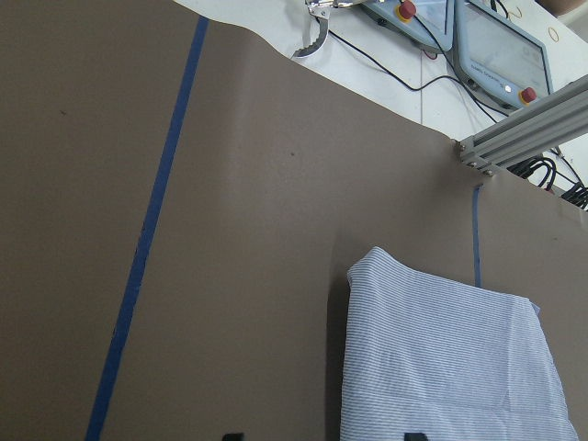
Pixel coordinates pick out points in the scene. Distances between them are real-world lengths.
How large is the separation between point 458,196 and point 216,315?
36.5cm

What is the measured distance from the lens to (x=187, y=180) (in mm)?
375

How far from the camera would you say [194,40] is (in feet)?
1.38

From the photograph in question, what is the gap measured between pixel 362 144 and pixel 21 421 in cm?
40.4

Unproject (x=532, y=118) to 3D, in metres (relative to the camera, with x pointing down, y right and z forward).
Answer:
(-0.121, 0.274, 0.492)

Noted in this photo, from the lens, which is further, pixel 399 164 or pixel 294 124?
pixel 399 164

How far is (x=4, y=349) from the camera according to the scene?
0.28m

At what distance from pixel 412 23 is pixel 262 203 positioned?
0.53 meters

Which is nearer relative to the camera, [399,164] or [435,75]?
[399,164]

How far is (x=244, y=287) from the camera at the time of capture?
0.37 m

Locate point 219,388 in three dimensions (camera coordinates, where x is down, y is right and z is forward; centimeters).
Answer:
(13.1, -6.0, 33.9)

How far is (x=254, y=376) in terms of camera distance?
1.168 feet

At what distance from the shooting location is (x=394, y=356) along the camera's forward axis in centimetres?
42.5

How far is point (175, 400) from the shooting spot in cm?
32.0

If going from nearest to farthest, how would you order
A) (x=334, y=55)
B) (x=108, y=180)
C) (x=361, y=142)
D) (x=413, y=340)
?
(x=108, y=180) → (x=413, y=340) → (x=361, y=142) → (x=334, y=55)

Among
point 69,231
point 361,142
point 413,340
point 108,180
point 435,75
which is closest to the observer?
point 69,231

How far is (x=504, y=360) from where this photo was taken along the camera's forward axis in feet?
1.67

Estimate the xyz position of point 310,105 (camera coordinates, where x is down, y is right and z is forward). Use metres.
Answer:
(-0.131, 0.018, 0.474)

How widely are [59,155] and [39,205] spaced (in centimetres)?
4.2

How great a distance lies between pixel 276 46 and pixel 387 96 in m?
0.21

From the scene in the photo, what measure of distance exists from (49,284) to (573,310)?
0.67 m

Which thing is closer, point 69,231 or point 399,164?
point 69,231

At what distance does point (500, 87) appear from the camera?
2.747 feet
